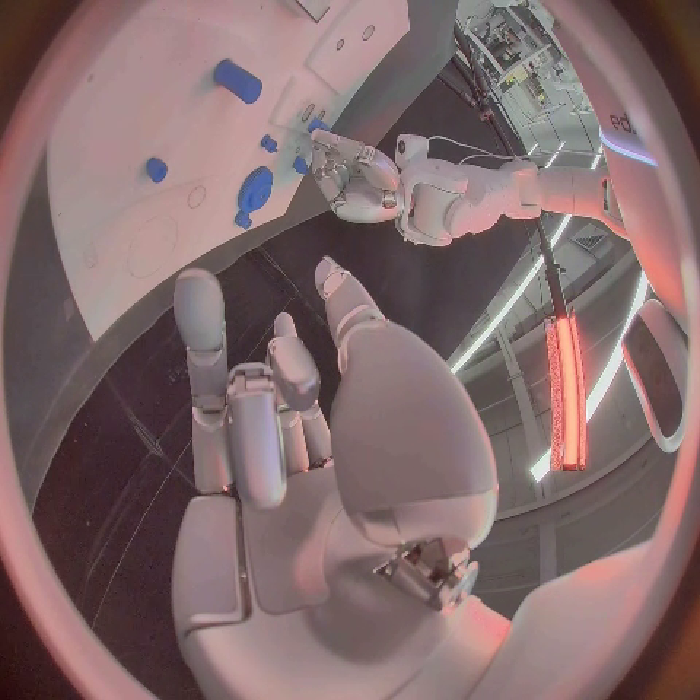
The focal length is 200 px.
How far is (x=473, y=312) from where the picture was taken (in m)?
1.145

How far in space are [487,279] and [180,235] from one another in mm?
1470

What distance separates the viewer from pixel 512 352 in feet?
6.754

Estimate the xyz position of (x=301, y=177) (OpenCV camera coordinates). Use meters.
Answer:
(-0.086, -0.278, 0.336)

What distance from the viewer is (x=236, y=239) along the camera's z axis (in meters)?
0.299

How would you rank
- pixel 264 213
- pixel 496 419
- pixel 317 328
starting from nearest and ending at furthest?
pixel 264 213 < pixel 317 328 < pixel 496 419

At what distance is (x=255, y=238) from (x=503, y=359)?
342.5cm

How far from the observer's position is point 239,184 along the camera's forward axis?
202 millimetres

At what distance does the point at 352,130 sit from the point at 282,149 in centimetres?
22.5

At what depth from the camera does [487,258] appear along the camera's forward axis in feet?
3.307

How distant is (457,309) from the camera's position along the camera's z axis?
1.129 m

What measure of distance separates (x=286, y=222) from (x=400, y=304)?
0.785m

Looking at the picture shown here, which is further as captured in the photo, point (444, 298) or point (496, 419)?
point (496, 419)

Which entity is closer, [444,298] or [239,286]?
[239,286]

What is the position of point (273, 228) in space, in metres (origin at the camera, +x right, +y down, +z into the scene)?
(-0.163, -0.224, 0.406)

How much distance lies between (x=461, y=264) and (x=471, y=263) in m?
0.081

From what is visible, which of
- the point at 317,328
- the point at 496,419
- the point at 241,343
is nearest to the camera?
the point at 241,343

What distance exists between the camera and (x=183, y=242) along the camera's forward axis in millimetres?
175

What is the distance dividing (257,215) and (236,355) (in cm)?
53.2

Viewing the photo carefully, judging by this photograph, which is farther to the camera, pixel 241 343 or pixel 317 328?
pixel 317 328

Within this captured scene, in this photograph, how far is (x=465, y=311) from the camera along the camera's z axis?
3.733ft

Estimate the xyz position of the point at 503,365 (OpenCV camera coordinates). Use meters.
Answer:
(2.444, 0.200, 2.422)

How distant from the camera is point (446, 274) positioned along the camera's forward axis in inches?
40.74
